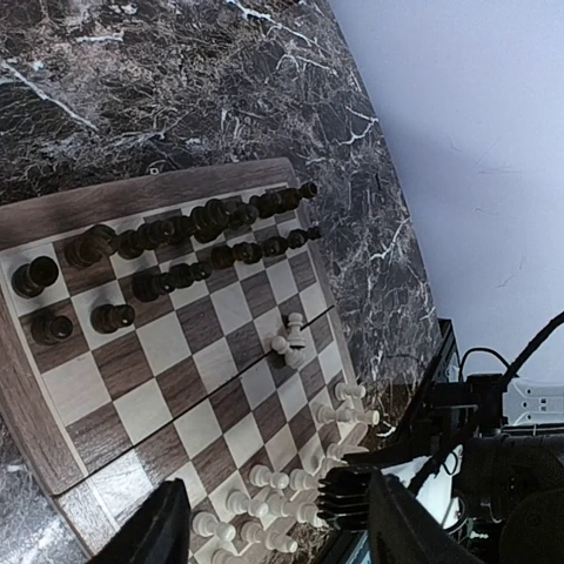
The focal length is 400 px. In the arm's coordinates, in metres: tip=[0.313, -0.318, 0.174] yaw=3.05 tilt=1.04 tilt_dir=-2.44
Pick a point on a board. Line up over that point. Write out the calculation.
Board: at (183, 394)
Going straight down, the gripper lands at: (72, 436)
Offset right in the image: about 0.072 m
Offset up in the image: about 0.024 m
Image right, in the arm's axes = (cos(yaw), sin(yaw)) = (cos(3.05), sin(3.05)) = (-0.996, 0.091)
Image up, in the arm's axes = (-sin(yaw), cos(yaw)) = (-0.091, -0.996)
Move = offset right * image right + offset up * image up = 0.072 * (-0.996, 0.091) + 0.024 * (-0.091, -0.996) = (-0.074, -0.017) m
Goal = tip + move = (0.313, -0.318) + (-0.074, -0.017) = (0.239, -0.335) m
Length of the move = sqrt((-0.074)^2 + (-0.017)^2) = 0.076 m
Already lined up (within 0.02 m)? 0.076 >= 0.02, so no
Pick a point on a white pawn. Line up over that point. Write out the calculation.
White pawn: at (239, 504)
Going straight down, the gripper lands at: (72, 436)
Offset right in the image: about 0.112 m
Offset up in the image: about -0.054 m
Image right, in the arm's axes = (cos(yaw), sin(yaw)) = (cos(3.05), sin(3.05)) = (-0.996, 0.091)
Image up, in the arm's axes = (-sin(yaw), cos(yaw)) = (-0.091, -0.996)
Move = offset right * image right + offset up * image up = 0.112 * (-0.996, 0.091) + (-0.054) * (-0.091, -0.996) = (-0.107, 0.064) m
Goal = tip + move = (0.313, -0.318) + (-0.107, 0.064) = (0.206, -0.254) m
Length of the move = sqrt((-0.107)^2 + 0.064^2) = 0.125 m
Already lined up (within 0.02 m)? 0.125 >= 0.02, so no
